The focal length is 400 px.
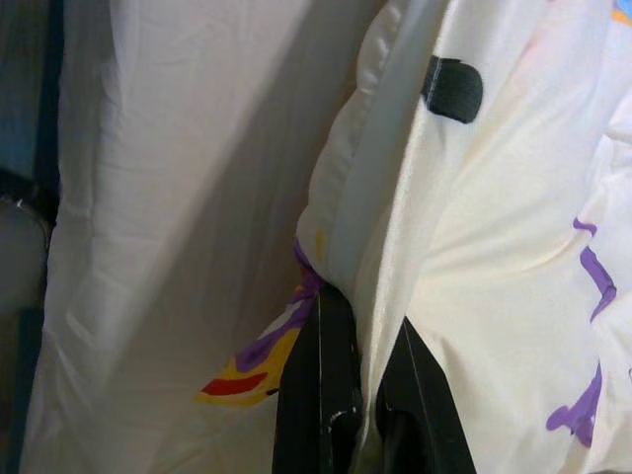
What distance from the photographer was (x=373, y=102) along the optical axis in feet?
0.280

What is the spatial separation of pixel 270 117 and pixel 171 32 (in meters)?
0.065

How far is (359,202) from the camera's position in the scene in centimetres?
8.4

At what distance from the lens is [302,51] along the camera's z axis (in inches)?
8.67

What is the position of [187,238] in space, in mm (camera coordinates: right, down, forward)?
(-76, 2, 238)

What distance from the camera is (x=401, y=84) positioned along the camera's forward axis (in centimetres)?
8.0

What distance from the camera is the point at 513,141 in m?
0.128

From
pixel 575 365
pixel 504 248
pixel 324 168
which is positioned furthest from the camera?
pixel 575 365

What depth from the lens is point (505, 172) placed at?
0.419 feet

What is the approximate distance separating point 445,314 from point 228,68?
173mm

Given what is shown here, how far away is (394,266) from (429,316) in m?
0.047

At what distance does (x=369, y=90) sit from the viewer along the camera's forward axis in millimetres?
88

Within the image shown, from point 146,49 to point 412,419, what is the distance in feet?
0.698

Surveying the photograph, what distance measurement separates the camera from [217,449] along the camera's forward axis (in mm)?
104

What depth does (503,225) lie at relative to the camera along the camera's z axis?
12.8cm

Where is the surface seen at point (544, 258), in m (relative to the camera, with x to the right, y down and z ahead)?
(0.083, 0.008, 0.146)

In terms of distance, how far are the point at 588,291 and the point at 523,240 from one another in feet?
0.177

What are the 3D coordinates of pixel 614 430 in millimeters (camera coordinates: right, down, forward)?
(140, 91, 189)

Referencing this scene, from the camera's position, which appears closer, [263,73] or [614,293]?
[614,293]

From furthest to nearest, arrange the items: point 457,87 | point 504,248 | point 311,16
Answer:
point 311,16, point 504,248, point 457,87

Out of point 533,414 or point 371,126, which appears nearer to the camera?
point 371,126

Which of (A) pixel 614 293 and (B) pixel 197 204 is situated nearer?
(A) pixel 614 293

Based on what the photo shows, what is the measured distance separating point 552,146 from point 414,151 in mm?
89
